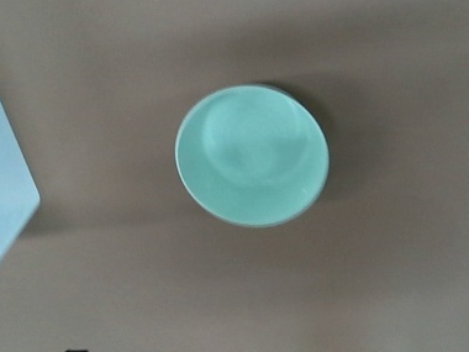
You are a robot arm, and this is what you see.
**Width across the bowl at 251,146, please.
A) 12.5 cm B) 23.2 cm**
A)

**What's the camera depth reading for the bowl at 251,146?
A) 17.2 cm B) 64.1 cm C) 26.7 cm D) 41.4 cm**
D)

